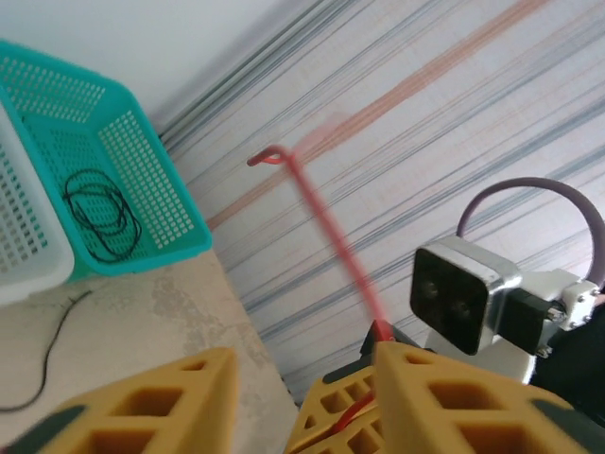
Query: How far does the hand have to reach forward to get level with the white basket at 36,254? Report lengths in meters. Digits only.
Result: 0.270
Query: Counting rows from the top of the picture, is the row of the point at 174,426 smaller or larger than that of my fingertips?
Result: larger
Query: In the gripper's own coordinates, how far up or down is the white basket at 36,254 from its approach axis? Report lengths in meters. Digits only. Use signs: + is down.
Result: 0.131
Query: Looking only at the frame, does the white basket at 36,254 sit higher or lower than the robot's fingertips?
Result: higher
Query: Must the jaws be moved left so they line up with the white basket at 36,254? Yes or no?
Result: yes
